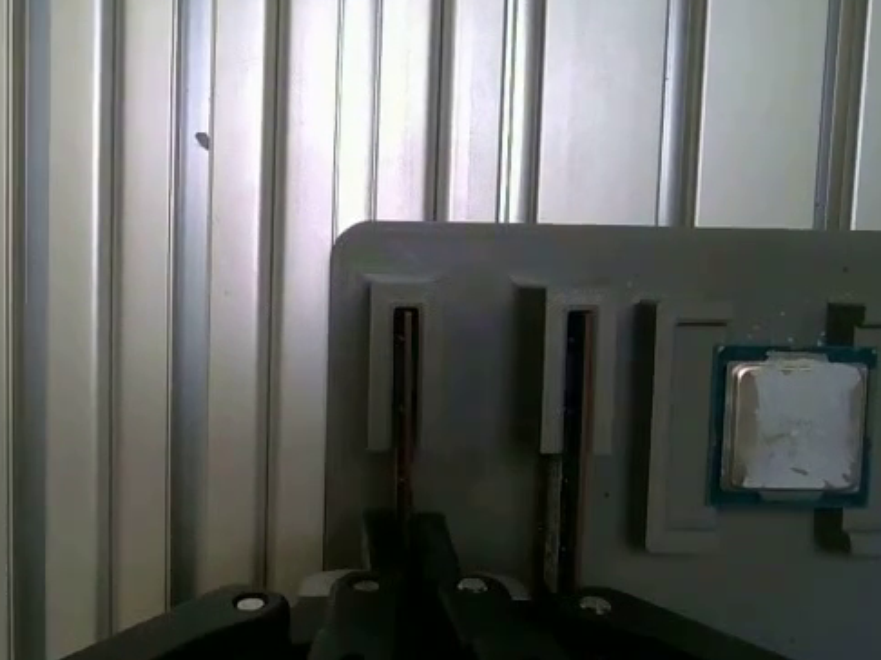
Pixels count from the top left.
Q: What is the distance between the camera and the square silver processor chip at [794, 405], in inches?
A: 6.2 inches
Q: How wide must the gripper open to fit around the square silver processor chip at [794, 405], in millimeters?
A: 31 millimeters
